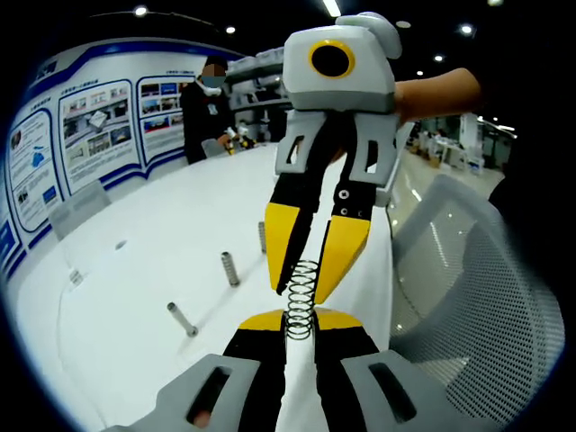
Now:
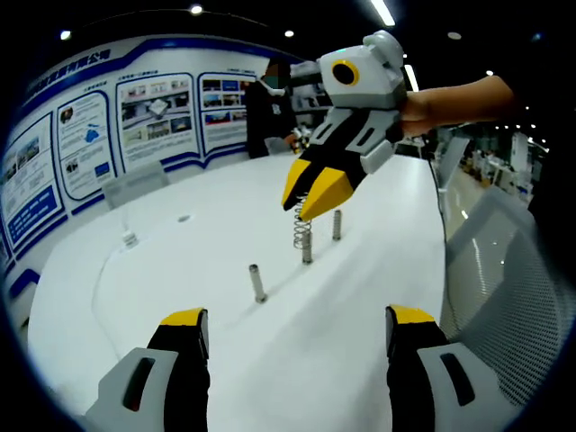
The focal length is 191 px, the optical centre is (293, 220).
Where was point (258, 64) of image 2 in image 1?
[197, 63]
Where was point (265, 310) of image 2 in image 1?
[198, 344]
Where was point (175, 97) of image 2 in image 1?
[115, 107]
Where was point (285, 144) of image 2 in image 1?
[219, 145]
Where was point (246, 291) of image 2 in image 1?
[178, 324]
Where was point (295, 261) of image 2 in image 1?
[223, 285]
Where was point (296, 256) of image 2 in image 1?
[224, 279]
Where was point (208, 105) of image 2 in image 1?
[147, 112]
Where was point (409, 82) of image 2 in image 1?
hidden
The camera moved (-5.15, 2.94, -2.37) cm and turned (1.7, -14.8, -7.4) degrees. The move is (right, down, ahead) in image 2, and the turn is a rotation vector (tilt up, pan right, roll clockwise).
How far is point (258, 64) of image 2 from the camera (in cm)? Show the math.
Match in image 1: (197, 63)
Lens distortion: too large to triangulate
Estimated depth ≈ 213.8 cm
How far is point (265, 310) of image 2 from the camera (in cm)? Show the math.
Match in image 1: (198, 344)
Lens distortion: too large to triangulate
Estimated depth ≈ 22.1 cm
